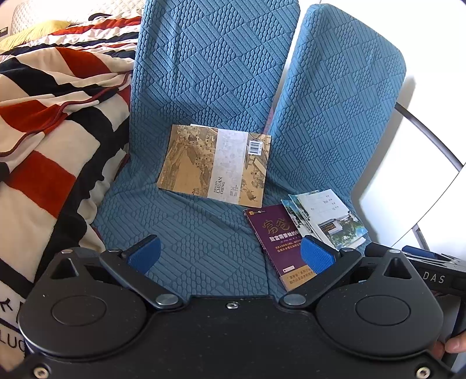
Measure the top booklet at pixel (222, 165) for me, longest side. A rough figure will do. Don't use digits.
twenty-eight centimetres

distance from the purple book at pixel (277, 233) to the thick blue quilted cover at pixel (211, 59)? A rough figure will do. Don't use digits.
forty-five centimetres

